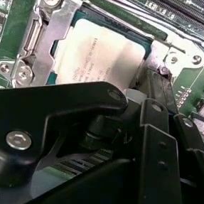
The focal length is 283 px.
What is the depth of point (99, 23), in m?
0.142
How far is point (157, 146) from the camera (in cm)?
8.9
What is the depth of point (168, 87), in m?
0.153
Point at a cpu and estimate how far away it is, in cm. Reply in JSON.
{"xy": [97, 60], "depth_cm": 15.0}
